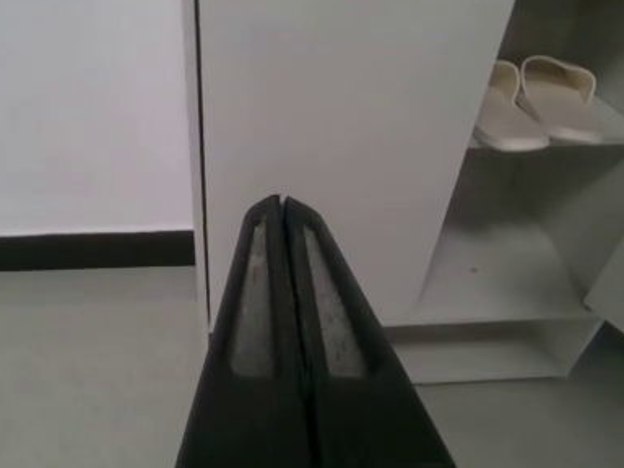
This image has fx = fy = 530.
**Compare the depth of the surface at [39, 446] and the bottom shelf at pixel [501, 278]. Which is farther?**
The bottom shelf at pixel [501, 278]

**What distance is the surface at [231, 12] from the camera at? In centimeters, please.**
39.8 cm

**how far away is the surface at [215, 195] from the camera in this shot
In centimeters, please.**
50.0 cm

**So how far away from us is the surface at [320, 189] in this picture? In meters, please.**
0.525 m

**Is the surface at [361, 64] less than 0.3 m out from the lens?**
Nope

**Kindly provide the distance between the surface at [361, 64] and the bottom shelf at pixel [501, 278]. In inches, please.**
17.4 in

